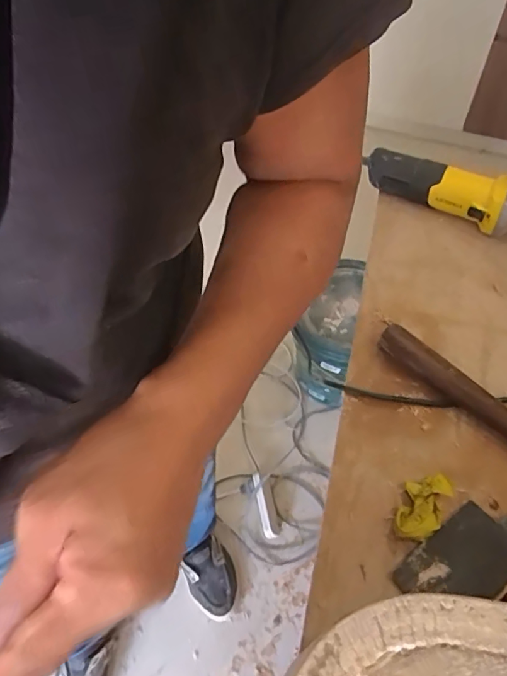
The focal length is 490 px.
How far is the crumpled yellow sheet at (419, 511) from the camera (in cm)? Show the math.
Endpoints: (437, 473), (414, 541)
Actual size: about 7.0 cm
Size in the image = sqrt((437 - 414)^2 + (541 - 473)^2) = 72 px
Distance = focal length * actual size / size in the image = 490 * 7.0 / 72 = 47.6 cm
